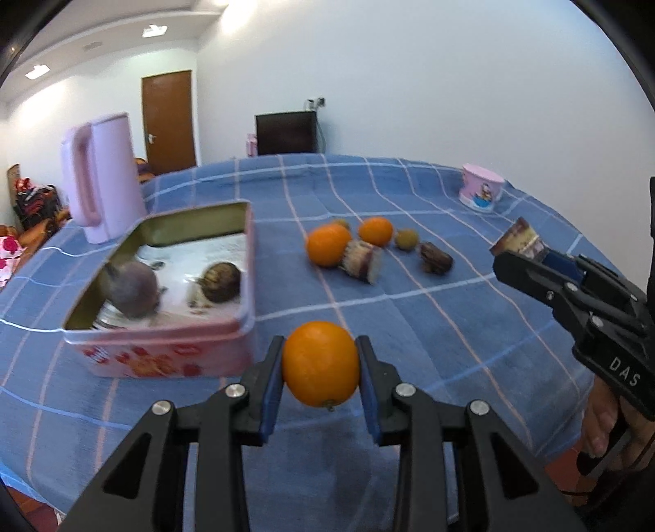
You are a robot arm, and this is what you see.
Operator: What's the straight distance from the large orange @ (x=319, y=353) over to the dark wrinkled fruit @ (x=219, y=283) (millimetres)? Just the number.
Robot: 127
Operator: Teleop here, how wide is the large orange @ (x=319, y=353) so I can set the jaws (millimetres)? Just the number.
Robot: 31
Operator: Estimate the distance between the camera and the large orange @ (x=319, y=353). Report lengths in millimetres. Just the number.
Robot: 94
